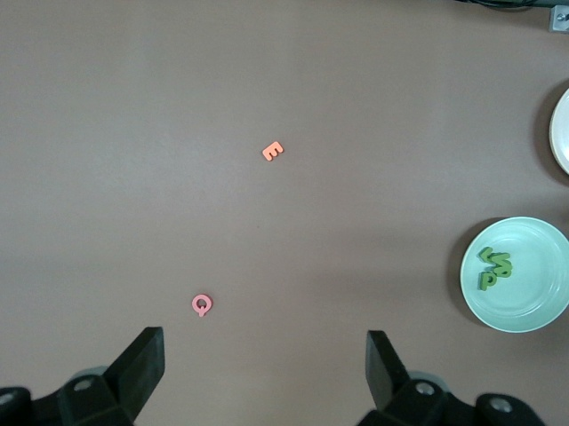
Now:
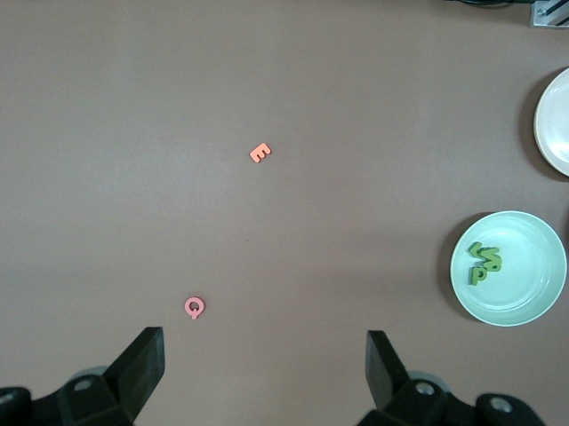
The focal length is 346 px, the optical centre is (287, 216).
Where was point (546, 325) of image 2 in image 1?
[554, 332]
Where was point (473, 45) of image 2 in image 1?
[490, 48]
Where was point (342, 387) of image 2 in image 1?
[348, 388]
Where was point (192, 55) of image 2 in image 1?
[206, 50]
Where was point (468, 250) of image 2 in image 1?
[479, 255]
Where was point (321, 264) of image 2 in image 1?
[330, 264]
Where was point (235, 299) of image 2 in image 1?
[243, 298]
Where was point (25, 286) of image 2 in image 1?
[32, 278]
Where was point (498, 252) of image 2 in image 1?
[509, 258]
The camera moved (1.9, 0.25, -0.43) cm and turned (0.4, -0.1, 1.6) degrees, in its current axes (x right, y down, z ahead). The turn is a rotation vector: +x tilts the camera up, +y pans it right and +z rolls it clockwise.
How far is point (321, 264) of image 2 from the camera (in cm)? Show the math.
In image 1: (330, 264)
Lens distortion: small
Corrected for the turn = (330, 264) rotated by (-0.4, 0.1, -1.6) degrees = (332, 265)
Parallax in x = 332 - 321 = 11 px
Pixels from centre = 332 - 287 = 45 px
Depth = (focal length * move right - pixels from centre * move ahead) / parallax = (346 * 1.9 - 45 * (-0.43)) / 11 = (657.4 - (-19.35)) / 11 = 676.75 / 11 = 61.5 cm
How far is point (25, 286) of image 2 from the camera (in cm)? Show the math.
In image 1: (32, 278)
Lens distortion: small
Corrected for the turn = (32, 278) rotated by (-0.4, 0.1, -1.6) degrees = (34, 288)
Parallax in x = 34 - 25 = 9 px, too small to triangulate
Estimated depth ~ 60.5 cm
